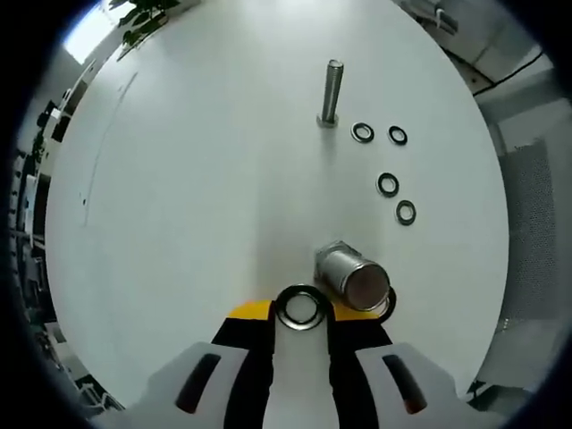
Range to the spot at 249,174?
13.7 centimetres.
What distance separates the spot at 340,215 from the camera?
13.2 centimetres.
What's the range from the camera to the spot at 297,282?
12.7 centimetres.
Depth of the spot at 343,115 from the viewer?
14.1 centimetres.
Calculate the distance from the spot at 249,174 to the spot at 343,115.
9.3 centimetres.
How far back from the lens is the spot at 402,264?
12.7 centimetres.
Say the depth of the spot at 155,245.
13.3 centimetres.
